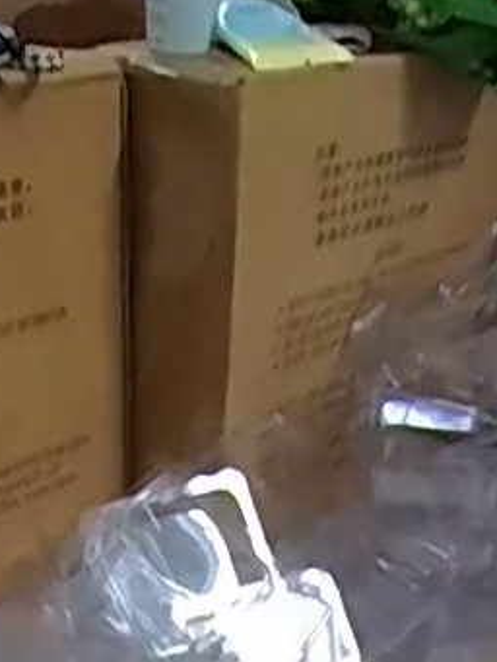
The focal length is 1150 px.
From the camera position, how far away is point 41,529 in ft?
2.073

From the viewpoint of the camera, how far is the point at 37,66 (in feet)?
1.760

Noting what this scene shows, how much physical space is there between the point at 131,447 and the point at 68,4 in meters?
0.321

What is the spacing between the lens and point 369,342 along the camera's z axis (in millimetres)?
724

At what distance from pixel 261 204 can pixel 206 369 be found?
9.7 cm

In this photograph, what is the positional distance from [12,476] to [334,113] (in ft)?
0.834

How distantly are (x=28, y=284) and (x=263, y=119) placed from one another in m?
0.140

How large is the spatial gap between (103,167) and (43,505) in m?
0.184

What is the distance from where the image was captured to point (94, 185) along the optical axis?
60.2 centimetres

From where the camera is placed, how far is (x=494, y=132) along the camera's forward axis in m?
0.774

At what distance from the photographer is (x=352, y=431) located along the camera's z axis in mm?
732

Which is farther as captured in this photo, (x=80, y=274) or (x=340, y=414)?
(x=340, y=414)

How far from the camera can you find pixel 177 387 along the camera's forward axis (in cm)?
65.7

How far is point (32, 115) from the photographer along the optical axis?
22.02 inches

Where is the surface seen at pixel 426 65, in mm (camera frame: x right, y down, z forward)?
(97, -143, 675)

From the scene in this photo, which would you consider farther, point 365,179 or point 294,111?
point 365,179

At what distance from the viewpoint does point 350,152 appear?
0.650 m

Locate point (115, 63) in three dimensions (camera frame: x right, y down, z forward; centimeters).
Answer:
(-6.6, -13.0, 59.6)

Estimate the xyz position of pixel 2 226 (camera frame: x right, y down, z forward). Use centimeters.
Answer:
(-11.8, -4.9, 56.3)

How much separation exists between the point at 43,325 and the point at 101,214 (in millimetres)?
65
